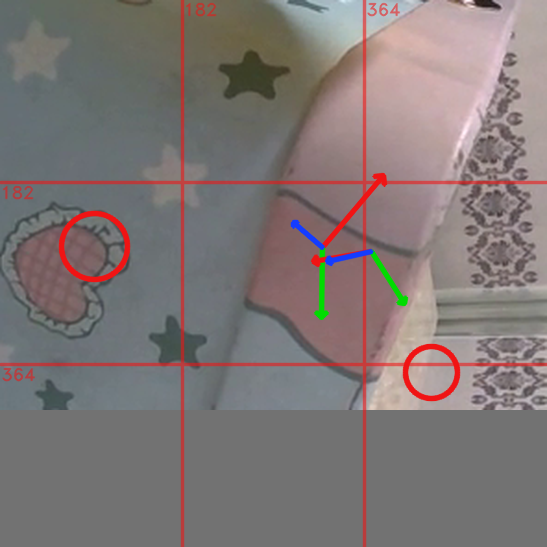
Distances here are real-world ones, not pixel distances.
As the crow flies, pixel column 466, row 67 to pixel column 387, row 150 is 16 mm.
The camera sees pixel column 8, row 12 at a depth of 81 mm.
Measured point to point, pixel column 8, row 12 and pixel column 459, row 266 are 755 mm apart.
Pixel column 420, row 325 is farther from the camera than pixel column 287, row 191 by 596 mm.
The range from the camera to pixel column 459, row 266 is 794 mm.
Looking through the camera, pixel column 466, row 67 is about 79 mm away.
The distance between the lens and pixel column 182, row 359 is 83 mm.
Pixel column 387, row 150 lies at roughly 71 mm from the camera.
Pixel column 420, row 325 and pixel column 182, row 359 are 610 mm apart.
